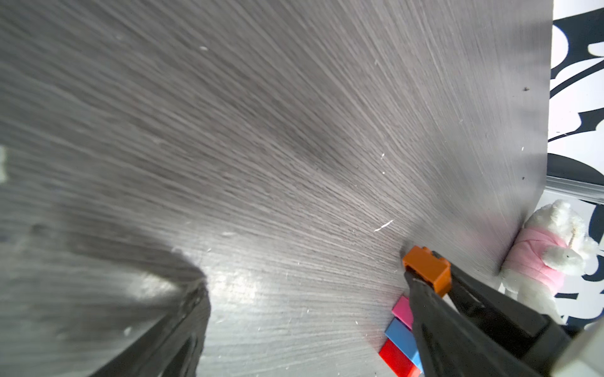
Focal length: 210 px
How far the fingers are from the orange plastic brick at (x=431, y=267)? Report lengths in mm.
Something like 127 mm.
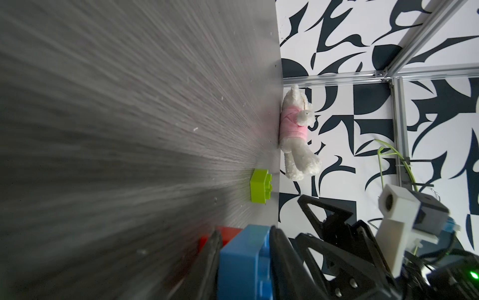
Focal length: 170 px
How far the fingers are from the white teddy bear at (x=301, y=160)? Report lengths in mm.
Something like 419 mm.
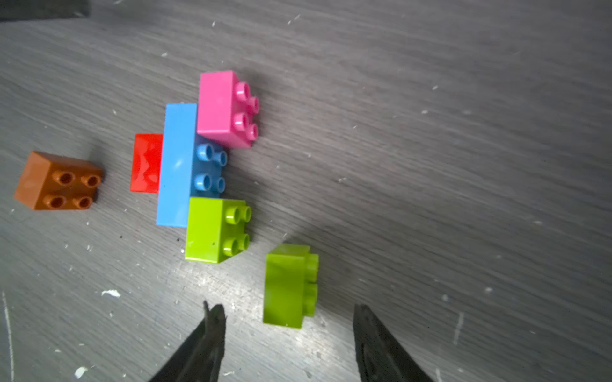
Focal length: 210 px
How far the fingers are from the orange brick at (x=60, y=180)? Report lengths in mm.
Something like 171 mm.
